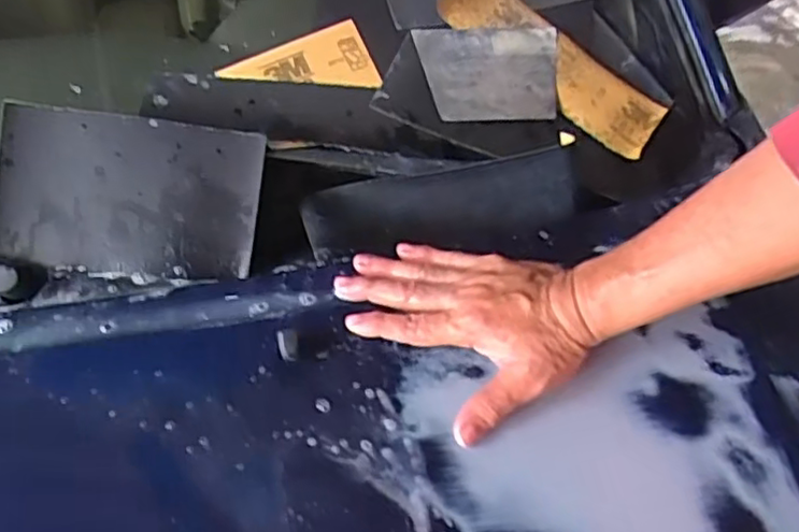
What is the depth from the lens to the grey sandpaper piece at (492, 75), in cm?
68.5
